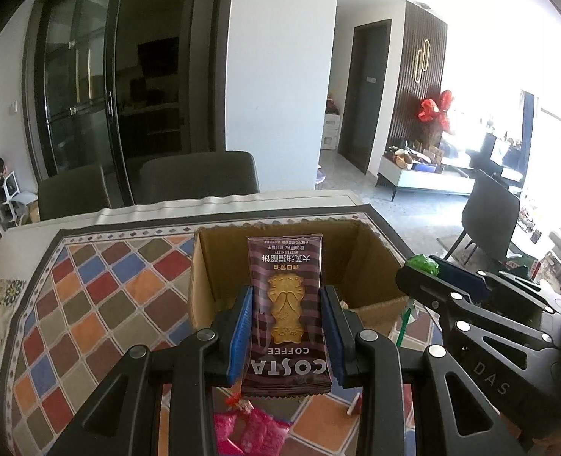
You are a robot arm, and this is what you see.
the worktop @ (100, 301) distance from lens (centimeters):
33.1
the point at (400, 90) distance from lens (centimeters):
192.4
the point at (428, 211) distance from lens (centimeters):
222.4
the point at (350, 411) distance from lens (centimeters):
22.2
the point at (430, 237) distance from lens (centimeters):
182.6
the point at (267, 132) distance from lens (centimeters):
130.8
